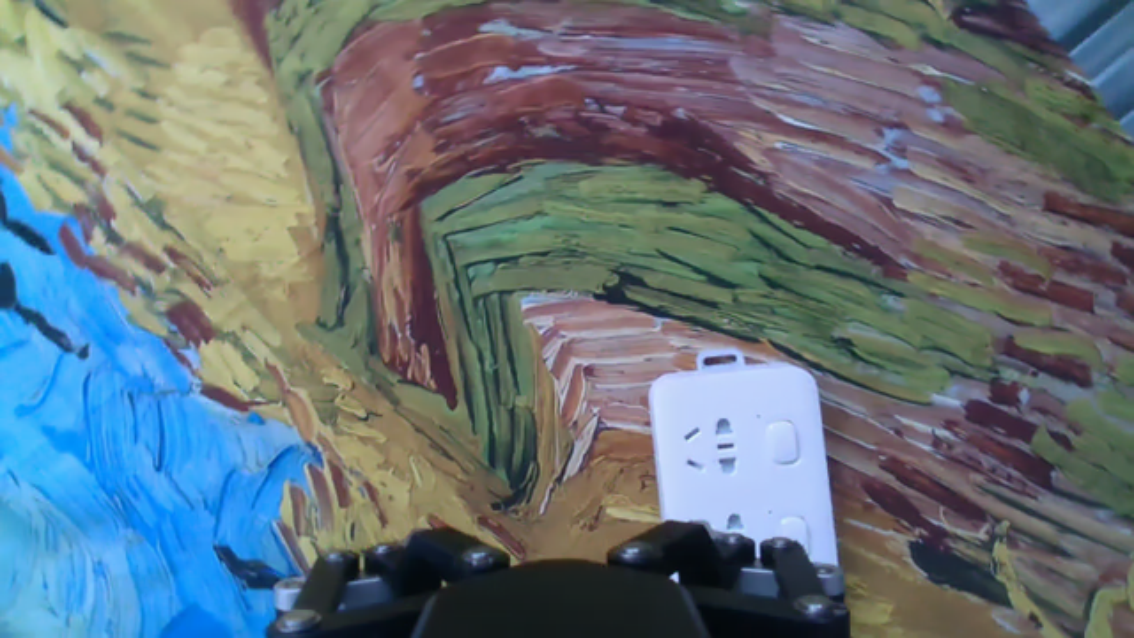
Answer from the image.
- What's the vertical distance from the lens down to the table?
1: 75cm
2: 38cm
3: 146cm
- 2
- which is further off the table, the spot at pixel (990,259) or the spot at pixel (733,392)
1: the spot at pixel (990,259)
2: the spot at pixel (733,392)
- 2
